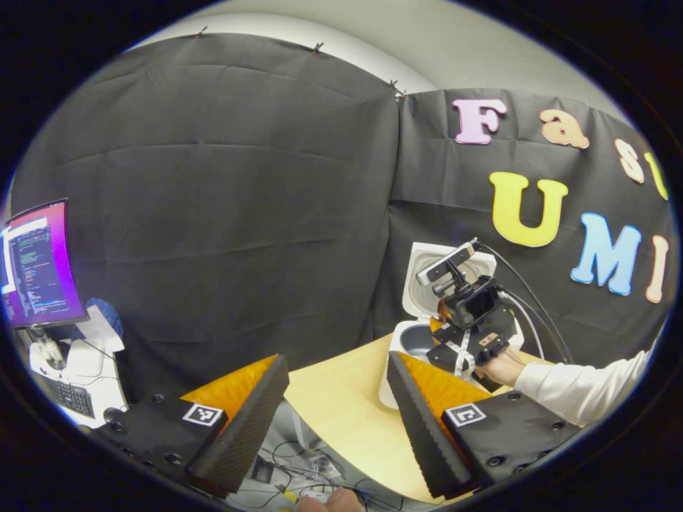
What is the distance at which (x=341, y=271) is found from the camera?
109.0 cm

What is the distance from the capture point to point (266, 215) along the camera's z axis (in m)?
0.796

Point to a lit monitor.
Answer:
(35, 262)

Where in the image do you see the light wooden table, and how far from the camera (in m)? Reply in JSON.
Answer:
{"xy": [337, 405], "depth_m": 0.481}

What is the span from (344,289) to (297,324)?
311 millimetres

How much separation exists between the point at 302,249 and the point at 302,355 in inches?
24.69

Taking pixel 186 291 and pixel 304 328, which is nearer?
pixel 186 291

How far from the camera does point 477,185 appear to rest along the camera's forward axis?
880 millimetres

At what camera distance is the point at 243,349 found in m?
0.836

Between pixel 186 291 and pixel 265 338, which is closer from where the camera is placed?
pixel 186 291

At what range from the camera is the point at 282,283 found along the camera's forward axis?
904mm

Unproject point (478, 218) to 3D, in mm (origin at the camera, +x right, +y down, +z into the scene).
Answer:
(626, -196, 890)

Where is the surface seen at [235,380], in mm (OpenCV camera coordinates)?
(-60, 80, 100)

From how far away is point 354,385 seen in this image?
0.560 meters

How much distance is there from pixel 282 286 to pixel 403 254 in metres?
0.661

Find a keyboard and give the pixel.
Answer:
(67,395)

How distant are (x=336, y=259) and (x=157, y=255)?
763 mm

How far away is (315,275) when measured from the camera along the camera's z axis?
1.000 meters

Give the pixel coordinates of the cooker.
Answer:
(404, 341)

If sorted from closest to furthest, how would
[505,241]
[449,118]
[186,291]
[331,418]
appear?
[331,418], [186,291], [505,241], [449,118]

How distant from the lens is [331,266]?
1047mm
